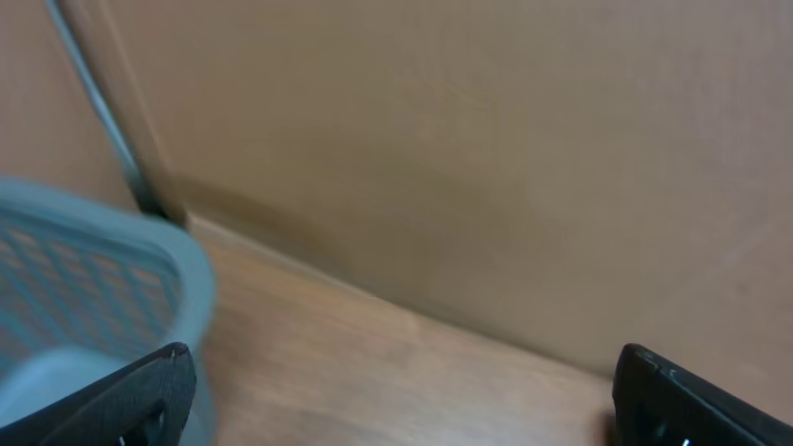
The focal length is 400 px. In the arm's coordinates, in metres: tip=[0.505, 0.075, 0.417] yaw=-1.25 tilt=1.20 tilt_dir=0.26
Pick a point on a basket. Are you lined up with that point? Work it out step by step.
Basket: at (108, 280)
Going straight down, the gripper lands: below the picture
Offset right in the picture ≈ -0.209 m
Offset up in the picture ≈ 0.148 m
Picture right, in the arm's axes = (cos(yaw), sin(yaw)) = (cos(-1.25), sin(-1.25)) = (0.315, -0.949)
Picture up, in the arm's axes = (-sin(yaw), cos(yaw)) = (0.949, 0.315)
Move = offset right · picture right + offset up · picture up = -0.209 · (0.315, -0.949) + 0.148 · (0.949, 0.315) = (0.075, 0.245) m
New position = tip + move = (0.505, 0.075) + (0.075, 0.245) = (0.580, 0.320) m
Distance to move = √(0.075² + 0.245²) = 0.256 m
Lined up (within 0.02 m)? 0.256 ≥ 0.02, so no
